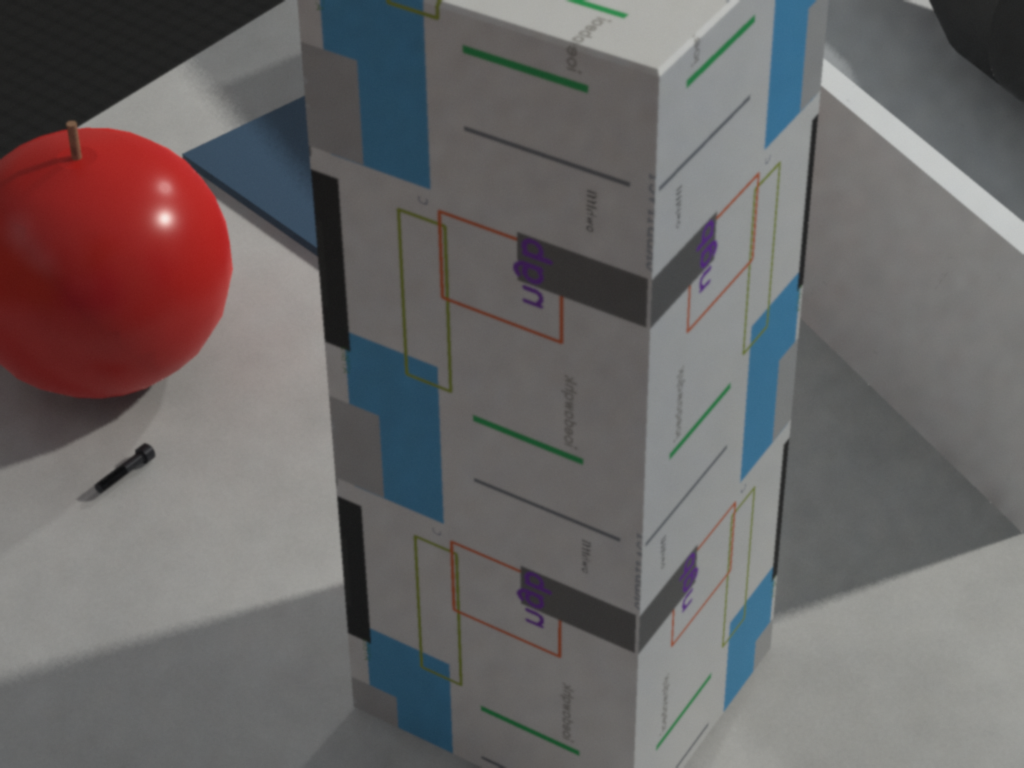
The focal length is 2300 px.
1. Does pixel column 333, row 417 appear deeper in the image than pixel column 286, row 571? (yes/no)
no
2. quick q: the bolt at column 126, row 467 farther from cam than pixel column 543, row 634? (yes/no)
yes
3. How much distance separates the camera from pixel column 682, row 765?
50.6 centimetres
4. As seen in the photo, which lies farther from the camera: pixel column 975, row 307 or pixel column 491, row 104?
pixel column 975, row 307
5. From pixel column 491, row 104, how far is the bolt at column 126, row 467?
22.1 centimetres
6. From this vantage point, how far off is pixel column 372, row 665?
50.8 centimetres
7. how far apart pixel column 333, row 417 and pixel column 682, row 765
11.4 centimetres
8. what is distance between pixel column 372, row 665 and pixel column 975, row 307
16.9 centimetres
